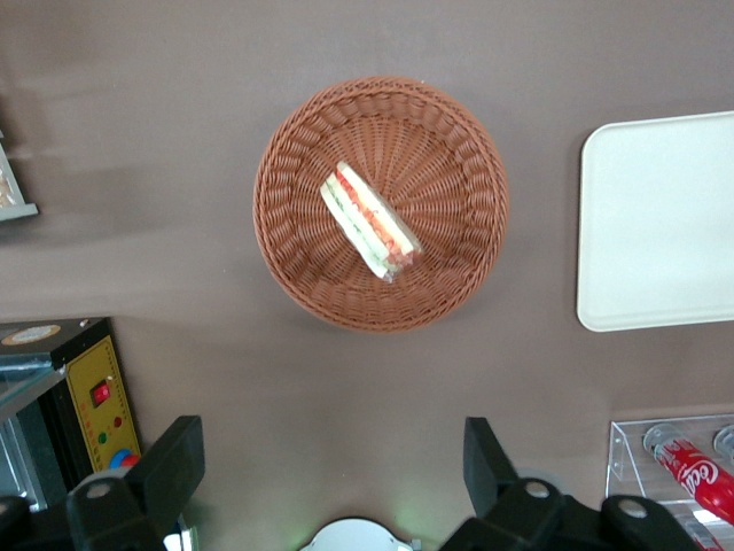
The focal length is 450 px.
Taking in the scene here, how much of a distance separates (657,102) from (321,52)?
0.40 meters

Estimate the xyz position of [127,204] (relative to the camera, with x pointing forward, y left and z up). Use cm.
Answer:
(56.5, 30.9, 9.8)

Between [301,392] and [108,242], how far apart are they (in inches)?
12.85

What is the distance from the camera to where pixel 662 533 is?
0.09 m

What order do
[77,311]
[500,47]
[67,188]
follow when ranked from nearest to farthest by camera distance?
[500,47] < [67,188] < [77,311]

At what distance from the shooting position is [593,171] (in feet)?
1.78

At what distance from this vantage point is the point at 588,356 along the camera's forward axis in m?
0.61

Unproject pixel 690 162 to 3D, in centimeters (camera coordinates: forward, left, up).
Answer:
(53.9, -39.2, 14.5)

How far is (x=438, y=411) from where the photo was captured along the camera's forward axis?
64.3 centimetres

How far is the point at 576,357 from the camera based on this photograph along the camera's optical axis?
61.6cm

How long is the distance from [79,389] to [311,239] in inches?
12.90

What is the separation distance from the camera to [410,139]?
0.52 meters

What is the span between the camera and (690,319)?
23.47 inches

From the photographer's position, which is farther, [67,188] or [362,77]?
[67,188]

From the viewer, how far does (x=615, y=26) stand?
500 millimetres

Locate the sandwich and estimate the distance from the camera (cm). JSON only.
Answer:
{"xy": [369, 220], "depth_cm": 47.4}

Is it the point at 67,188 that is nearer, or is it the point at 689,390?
the point at 67,188

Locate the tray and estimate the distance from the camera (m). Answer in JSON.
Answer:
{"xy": [658, 219], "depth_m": 0.560}

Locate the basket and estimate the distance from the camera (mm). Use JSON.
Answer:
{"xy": [459, 288], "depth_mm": 537}

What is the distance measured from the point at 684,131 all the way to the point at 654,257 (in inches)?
6.11
